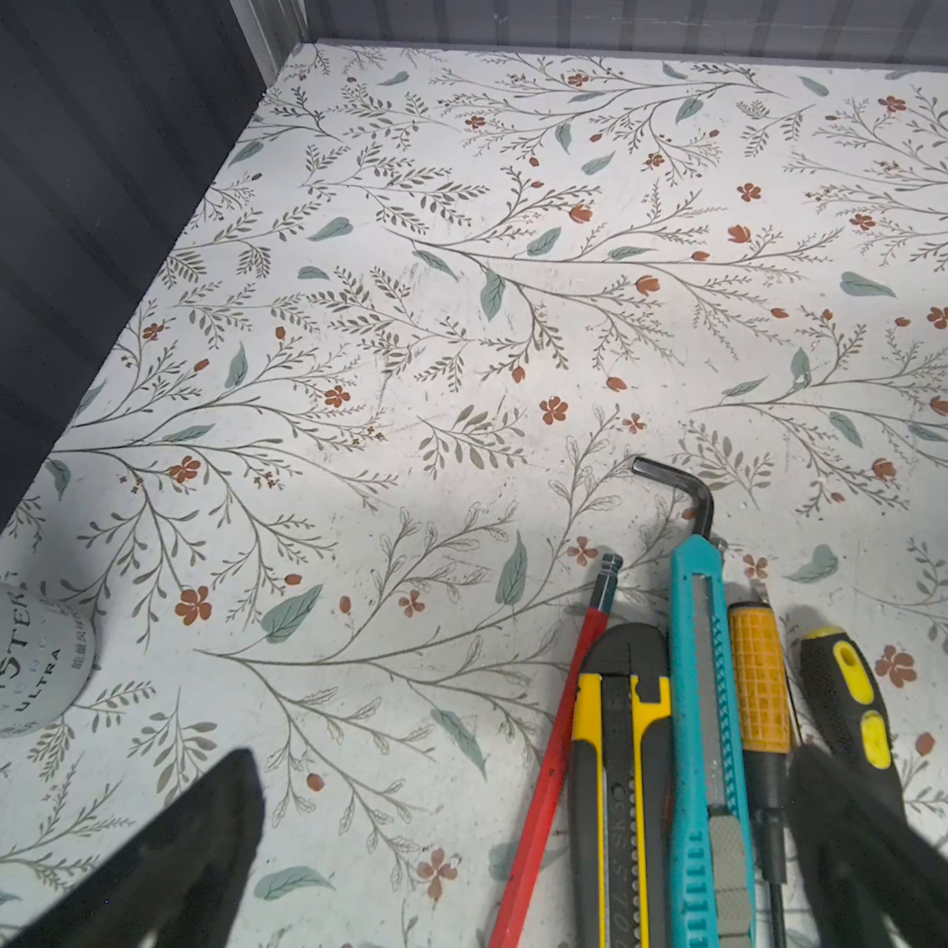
To move the yellow-and-black utility knife at (624, 780) farther from the middle of the picture, which way would it have to go, right or left?
right
Would moving the gripper left in the camera's view bring it closer to the teal utility knife at (707, 721)?
no
